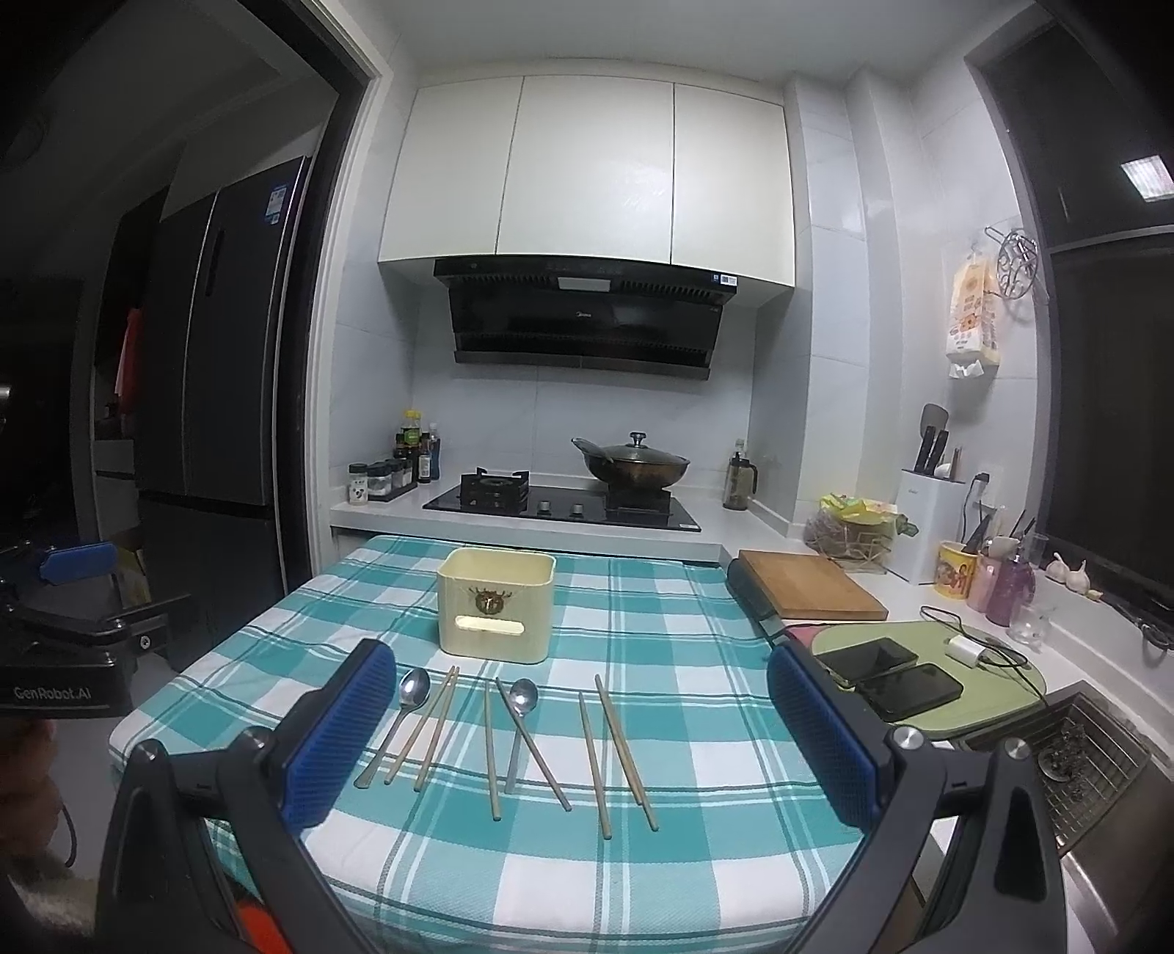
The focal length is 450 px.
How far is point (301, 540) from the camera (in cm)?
103.9
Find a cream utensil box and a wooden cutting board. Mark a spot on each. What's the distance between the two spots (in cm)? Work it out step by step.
Cream utensil box: at (495, 597), depth ~ 58.7 cm
Wooden cutting board: at (800, 584), depth ~ 75.7 cm
Gap across the image ~ 52.2 cm
Depth gap = 75.7 - 58.7 = 17.0 cm
Total distance = sqrt(gap across the image**2 + depth gap**2) = sqrt(52.2**2 + 17.0**2) = 54.9 cm
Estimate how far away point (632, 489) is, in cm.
128.3
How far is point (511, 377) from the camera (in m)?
1.569
